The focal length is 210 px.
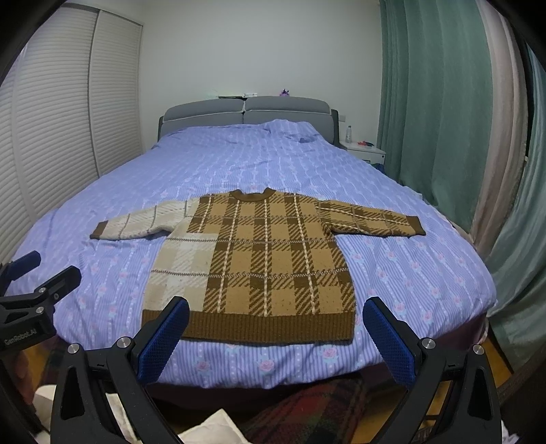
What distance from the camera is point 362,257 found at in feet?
1.373

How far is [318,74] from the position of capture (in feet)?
5.745

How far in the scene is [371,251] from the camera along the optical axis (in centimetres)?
43.6

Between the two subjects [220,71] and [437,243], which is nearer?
[437,243]

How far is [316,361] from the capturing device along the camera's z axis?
0.284m

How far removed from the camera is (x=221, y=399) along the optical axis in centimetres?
31.5

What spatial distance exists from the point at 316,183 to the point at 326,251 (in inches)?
14.23

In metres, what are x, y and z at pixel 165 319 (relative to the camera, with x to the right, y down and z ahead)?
(-0.052, 0.039, 0.084)

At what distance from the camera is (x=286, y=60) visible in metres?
1.667

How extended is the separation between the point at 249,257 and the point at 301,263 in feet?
0.338

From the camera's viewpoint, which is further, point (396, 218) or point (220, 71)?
point (220, 71)

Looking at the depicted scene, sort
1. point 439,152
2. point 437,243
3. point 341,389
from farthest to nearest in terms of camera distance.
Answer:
point 439,152 → point 437,243 → point 341,389

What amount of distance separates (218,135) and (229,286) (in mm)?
1441

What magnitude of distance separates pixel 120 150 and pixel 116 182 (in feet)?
4.637

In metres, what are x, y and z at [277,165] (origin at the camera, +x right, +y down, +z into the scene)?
(0.008, -0.298, 0.849)

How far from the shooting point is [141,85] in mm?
1655

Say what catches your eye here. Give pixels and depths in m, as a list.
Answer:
- plaid rug (307, 410): 0.222 m

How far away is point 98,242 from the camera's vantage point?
17.14 inches
